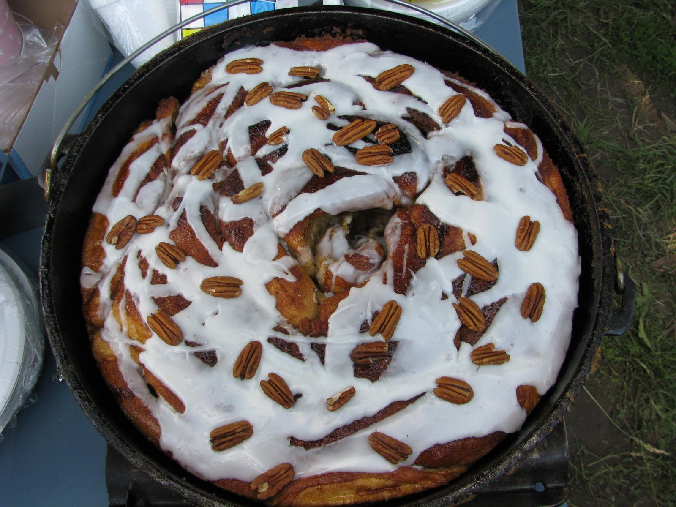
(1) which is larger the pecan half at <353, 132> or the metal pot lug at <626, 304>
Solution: The metal pot lug
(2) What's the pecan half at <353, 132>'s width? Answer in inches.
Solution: 0.5 in
